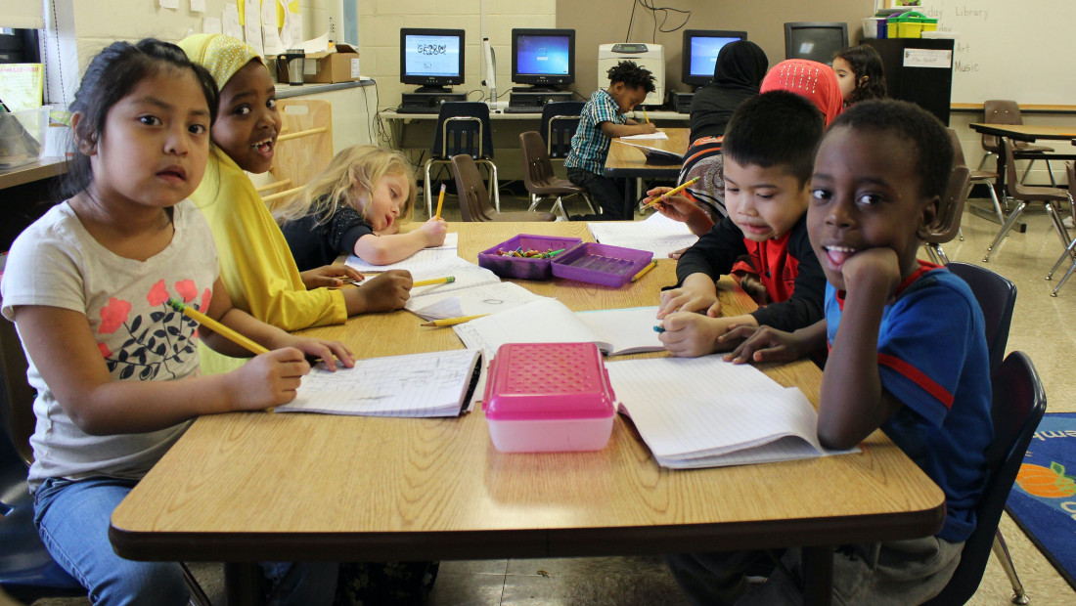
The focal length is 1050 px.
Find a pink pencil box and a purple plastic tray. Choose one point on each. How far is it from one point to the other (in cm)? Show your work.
Pink pencil box: pixel (549, 398), depth ≈ 106.3 cm
Purple plastic tray: pixel (525, 262), depth ≈ 178.0 cm
Offset across the image ≈ 16.7 cm
Depth offset = 178.0 − 106.3 = 71.7 cm
Straight-line distance = √(offset across the image² + depth offset²) = √(16.7² + 71.7²) = 73.6 cm
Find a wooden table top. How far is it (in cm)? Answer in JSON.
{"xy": [491, 487], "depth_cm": 103.1}
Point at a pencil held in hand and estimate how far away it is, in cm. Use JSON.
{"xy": [216, 326], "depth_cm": 118.3}
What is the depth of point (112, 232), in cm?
130.7
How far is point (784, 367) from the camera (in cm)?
134.1
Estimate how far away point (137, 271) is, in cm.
132.3
